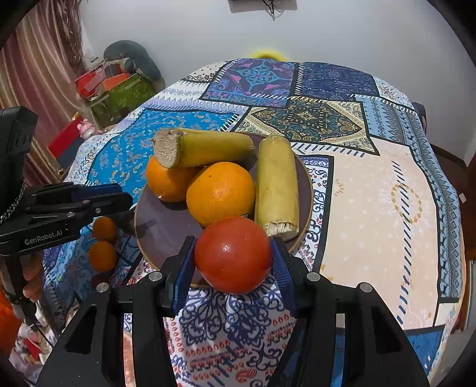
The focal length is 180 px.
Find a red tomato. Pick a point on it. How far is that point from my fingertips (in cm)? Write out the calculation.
Where the fingertips would meet: at (234, 248), depth ≈ 12.9 cm
Red tomato: at (232, 255), depth ≈ 9.6 cm
Forward = object depth − fingertip depth = 9.6 − 12.9 = -3.3 cm
Right of the fingertips ≈ -0.1 cm
Down from the fingertips ≈ -0.5 cm
Straight-line distance = √(forward² + right² + down²) = √((-3.3)² + (-0.1)² + (-0.5)²) = 3.3 cm
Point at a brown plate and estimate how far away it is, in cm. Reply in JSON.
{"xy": [162, 225], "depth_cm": 19.3}
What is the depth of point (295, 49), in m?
0.827
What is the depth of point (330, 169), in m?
0.198
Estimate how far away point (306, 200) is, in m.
0.159
